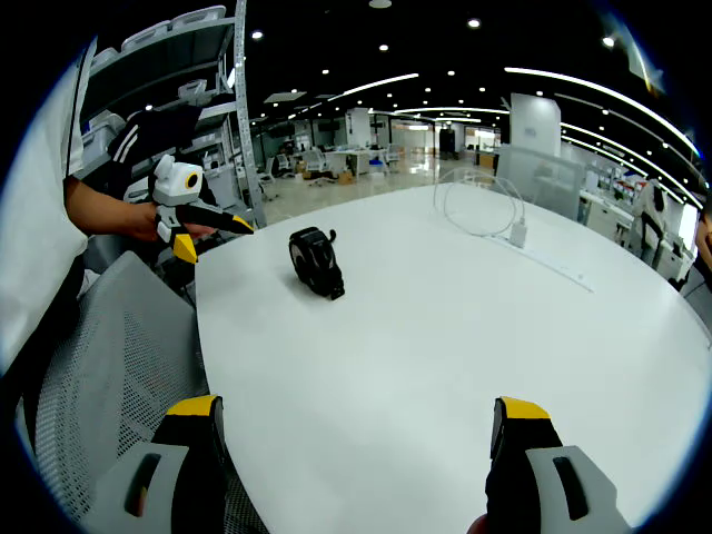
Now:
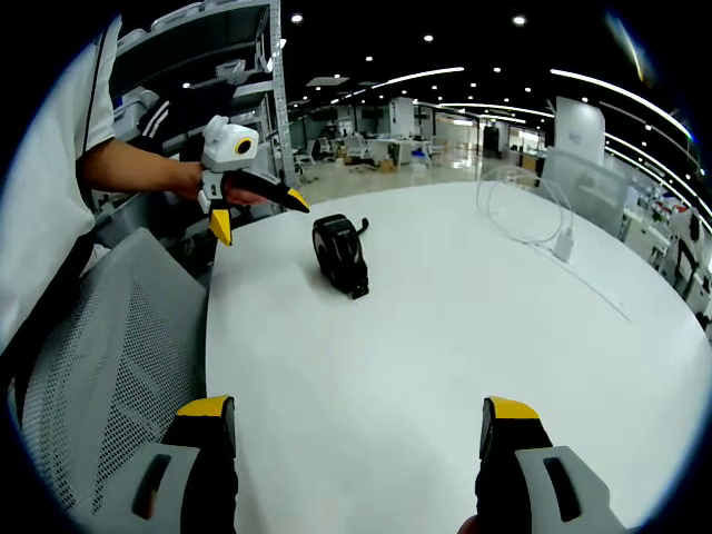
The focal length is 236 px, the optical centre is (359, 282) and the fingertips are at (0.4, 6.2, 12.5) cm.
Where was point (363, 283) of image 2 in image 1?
[339, 285]
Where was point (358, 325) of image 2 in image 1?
[339, 322]
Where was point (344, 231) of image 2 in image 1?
[319, 241]
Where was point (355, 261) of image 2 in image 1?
[330, 267]
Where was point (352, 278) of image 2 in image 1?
[329, 282]
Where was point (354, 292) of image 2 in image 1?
[332, 294]
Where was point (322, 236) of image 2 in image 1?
[299, 247]
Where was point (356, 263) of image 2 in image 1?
[331, 268]
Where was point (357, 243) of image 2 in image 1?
[331, 250]
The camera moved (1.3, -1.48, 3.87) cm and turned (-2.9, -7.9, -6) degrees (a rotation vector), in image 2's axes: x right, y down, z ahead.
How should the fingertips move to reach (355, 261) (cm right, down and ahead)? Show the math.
Same point in image 1: (330, 267)
Lens distortion: small
With the camera's turn undone = (330, 267) rotated by (2.9, 7.9, 6) degrees = (365, 254)
Disparity in x = 365 - 355 = 10 px
Pixels from centre = 365 - 359 = 6 px
Depth = (focal length · move right - pixels from centre · move ahead) / disparity = (236 · 1.3 - 6 · 3.87) / 10 = (306.8 - 23.22) / 10 = 283.58 / 10 = 28.4 cm
Right of the camera = (x - centre x) · depth / focal length = (355 - 359) · 28.4 / 236 = -0.5 cm
Down from the camera = (y - centre y) · depth / focal length = (261 - 282) · 28.4 / 236 = -2.5 cm
From the fingertips = (right, down, depth) - fingertips = (-0.5, -2.5, 28.4) - (0.4, 6.2, 12.5) = (-0.9, -8.7, 15.9) cm
Is that point where the fingertips would close? no
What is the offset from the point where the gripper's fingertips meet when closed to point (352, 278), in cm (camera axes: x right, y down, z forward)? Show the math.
Same point in image 1: (329, 282)
Lens distortion: small
With the camera's turn undone = (329, 282) rotated by (2.9, 7.9, 6) degrees = (362, 269)
Disparity in x = 362 - 352 = 10 px
Pixels from centre = 362 - 359 = 3 px
Depth = (focal length · move right - pixels from centre · move ahead) / disparity = (236 · 1.3 - 3 · 3.87) / 10 = (306.8 - 11.61) / 10 = 295.19 / 10 = 29.5 cm
Right of the camera = (x - centre x) · depth / focal length = (352 - 359) · 29.5 / 236 = -0.9 cm
Down from the camera = (y - centre y) · depth / focal length = (278 - 282) · 29.5 / 236 = -0.5 cm
From the fingertips = (right, down, depth) - fingertips = (-0.9, -0.5, 29.5) - (0.4, 6.2, 12.5) = (-1.3, -6.7, 17.0) cm
Is that point where the fingertips would close? no
